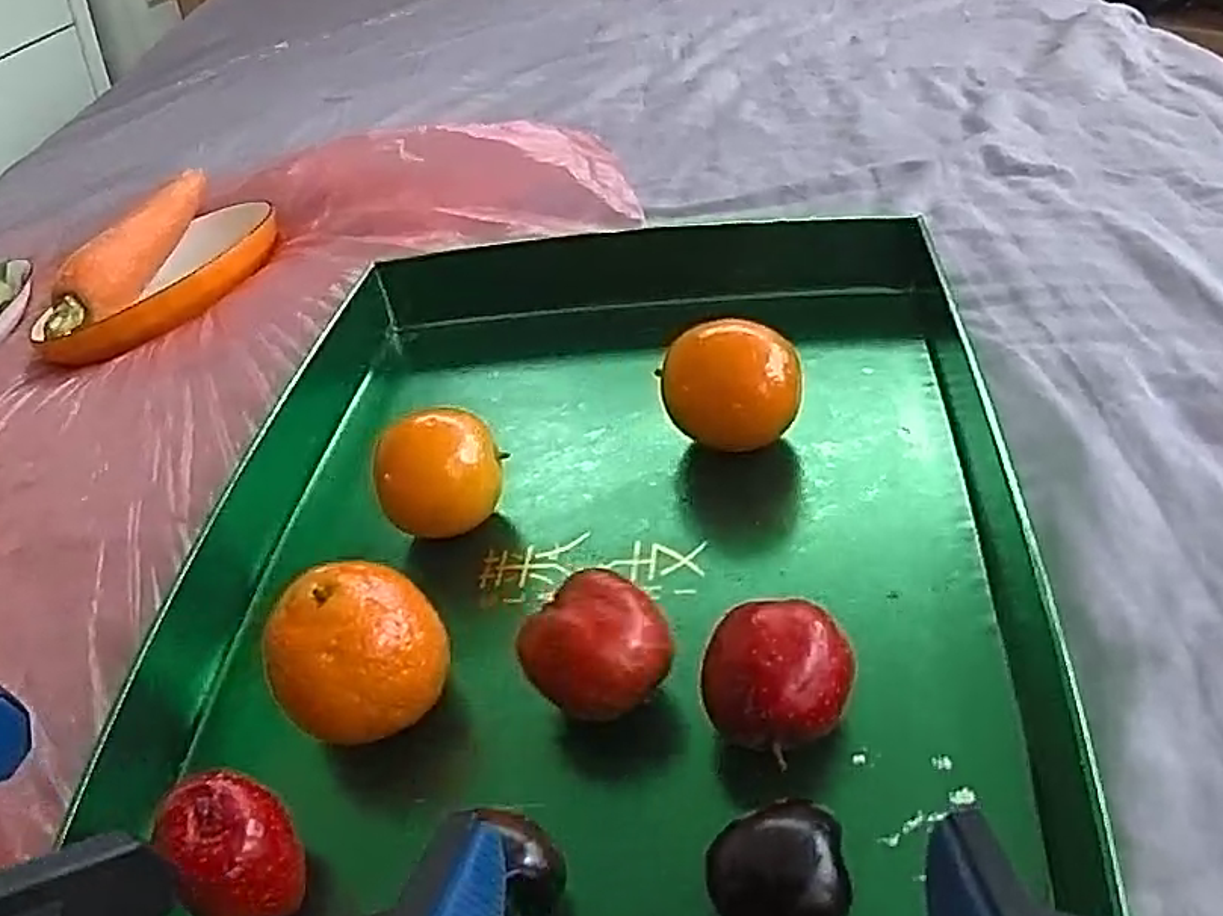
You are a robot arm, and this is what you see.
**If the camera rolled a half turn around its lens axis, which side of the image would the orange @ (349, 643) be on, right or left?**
right

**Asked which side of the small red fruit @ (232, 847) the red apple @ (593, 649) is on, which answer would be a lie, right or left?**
left

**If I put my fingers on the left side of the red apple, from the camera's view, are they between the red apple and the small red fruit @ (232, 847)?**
yes

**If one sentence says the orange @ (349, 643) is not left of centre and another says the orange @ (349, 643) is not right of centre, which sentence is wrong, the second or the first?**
the first

